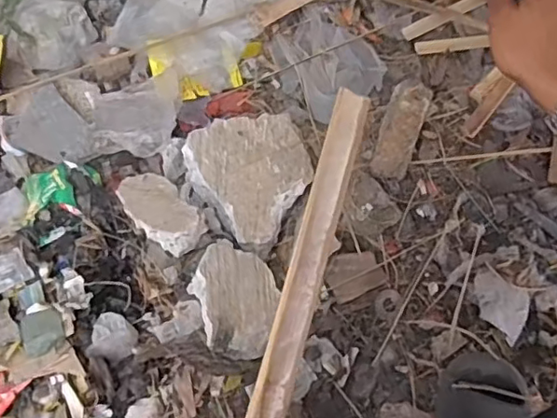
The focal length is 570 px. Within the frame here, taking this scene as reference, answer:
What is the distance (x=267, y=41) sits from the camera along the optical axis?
1.012 metres

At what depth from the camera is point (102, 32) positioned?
1058mm

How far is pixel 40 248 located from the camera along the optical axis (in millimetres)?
907

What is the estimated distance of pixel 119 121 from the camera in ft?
3.093

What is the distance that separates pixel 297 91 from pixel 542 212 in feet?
1.414

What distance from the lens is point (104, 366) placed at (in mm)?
807

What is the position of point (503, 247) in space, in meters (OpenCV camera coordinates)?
(0.328, 0.056, 0.826)

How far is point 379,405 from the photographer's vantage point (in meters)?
0.773

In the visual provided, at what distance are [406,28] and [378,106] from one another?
6.78 inches

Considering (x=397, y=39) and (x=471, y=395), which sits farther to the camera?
(x=397, y=39)

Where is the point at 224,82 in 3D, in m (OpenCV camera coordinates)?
(-0.094, -0.220, 0.992)

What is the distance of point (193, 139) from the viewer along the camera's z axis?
36.13 inches

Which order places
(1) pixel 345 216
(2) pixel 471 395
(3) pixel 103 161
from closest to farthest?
(2) pixel 471 395 < (1) pixel 345 216 < (3) pixel 103 161

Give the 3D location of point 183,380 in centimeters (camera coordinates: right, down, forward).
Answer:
(-13.2, 23.8, 79.3)

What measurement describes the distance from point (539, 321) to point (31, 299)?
74.9cm

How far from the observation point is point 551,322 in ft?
2.640

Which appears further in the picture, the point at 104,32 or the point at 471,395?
the point at 104,32

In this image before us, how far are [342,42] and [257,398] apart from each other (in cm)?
75.0

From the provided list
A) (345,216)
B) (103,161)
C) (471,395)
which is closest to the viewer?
(471,395)

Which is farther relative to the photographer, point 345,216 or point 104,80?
point 104,80

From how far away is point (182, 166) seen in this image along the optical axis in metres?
0.942

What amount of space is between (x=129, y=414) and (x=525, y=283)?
585mm

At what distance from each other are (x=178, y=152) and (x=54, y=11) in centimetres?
34.5
